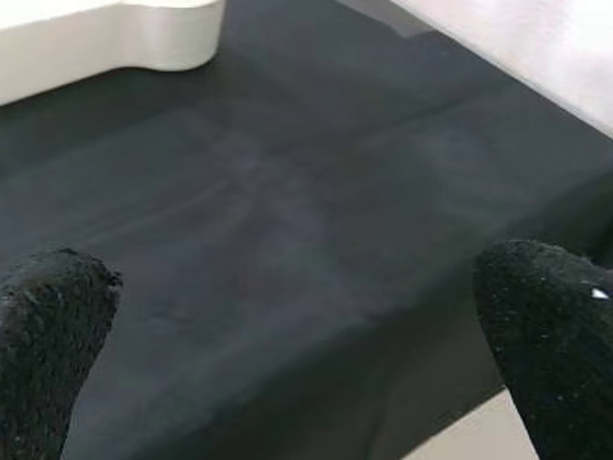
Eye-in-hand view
farther one between the spot at pixel (160, 93) and the spot at pixel (66, 419):
spot at pixel (160, 93)
farther item, the spot at pixel (427, 201) vs the spot at pixel (551, 76):
spot at pixel (551, 76)
camera range to the spot at pixel (140, 384) (cm):
21.9
the spot at pixel (363, 237) distance from viewpoint (cm):
29.4
viewer distance to the spot at pixel (199, 117) (cm):
33.2
